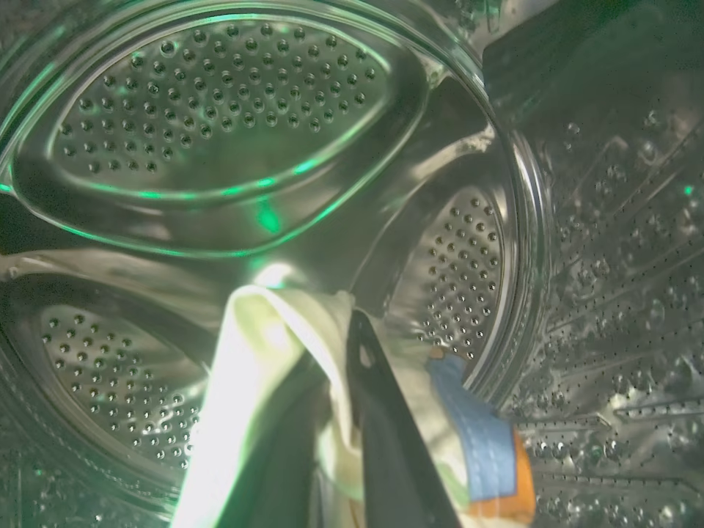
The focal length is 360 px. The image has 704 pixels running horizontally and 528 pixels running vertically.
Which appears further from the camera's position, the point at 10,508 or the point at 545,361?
the point at 545,361

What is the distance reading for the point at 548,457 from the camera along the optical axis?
299mm

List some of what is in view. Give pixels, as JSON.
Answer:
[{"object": "drum", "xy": [209, 110]}]

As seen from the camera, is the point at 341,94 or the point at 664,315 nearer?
the point at 664,315

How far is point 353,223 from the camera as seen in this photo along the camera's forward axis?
324mm

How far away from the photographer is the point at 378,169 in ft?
1.041

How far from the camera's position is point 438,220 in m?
0.353

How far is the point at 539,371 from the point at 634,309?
11.2cm

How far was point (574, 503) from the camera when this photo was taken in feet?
0.860

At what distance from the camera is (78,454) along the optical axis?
301 mm

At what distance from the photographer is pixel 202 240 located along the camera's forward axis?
1.015 feet

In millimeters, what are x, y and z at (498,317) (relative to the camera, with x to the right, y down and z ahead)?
(152, 56, 373)

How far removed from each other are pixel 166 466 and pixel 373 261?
291 mm

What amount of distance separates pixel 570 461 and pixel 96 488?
410 millimetres

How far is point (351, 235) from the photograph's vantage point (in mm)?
326

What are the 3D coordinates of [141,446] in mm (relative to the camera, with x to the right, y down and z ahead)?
(-208, 180, 338)

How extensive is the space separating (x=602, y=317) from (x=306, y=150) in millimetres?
279
